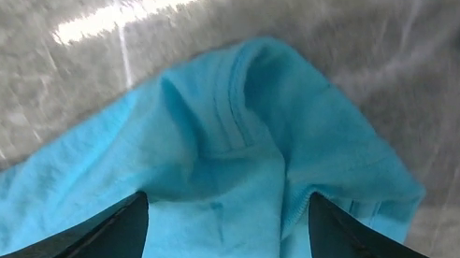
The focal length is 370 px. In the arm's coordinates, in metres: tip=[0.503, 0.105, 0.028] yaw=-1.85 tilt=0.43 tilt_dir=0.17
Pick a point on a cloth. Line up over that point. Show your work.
Cloth: pixel (228, 139)
Where the gripper would land: (227, 199)
Gap right in the image ≈ 0.001 m
Gap up in the image ≈ 0.028 m
Image right, in the arm's axes = (cos(yaw), sin(yaw)) = (cos(-1.85), sin(-1.85)) = (-0.276, -0.961)
Image up, in the arm's axes = (-sin(yaw), cos(yaw)) = (0.961, -0.276)
Move = gap right * image right + gap up * image up = 0.001 * (-0.276, -0.961) + 0.028 * (0.961, -0.276) = (0.027, -0.009) m
Goal = tip + move = (0.503, 0.105) + (0.027, -0.009) = (0.530, 0.096) m
Distance to move = sqrt(0.027^2 + (-0.009)^2) = 0.028 m
Lined up already (within 0.02 m)? 0.028 >= 0.02, so no
